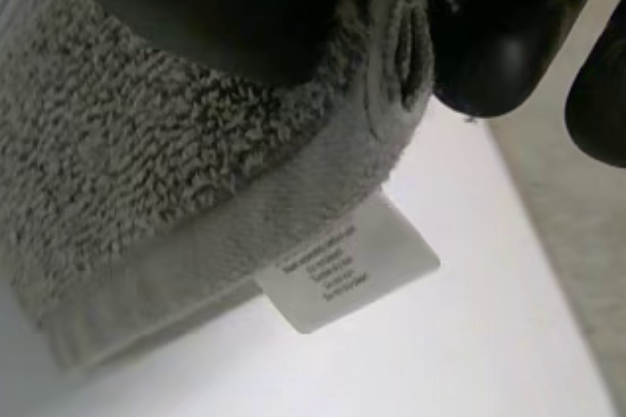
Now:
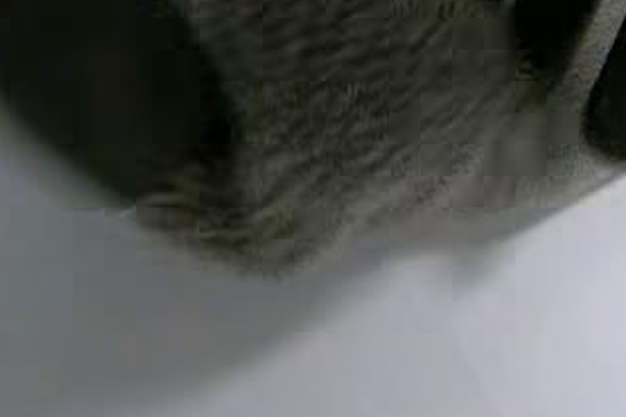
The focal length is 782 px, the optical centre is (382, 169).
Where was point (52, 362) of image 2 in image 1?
out of view
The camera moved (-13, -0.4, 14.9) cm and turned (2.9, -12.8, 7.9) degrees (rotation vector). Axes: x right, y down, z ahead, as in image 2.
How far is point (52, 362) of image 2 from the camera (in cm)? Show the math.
In image 1: out of view, so can't triangulate
Estimated depth ≈ 10.8 cm
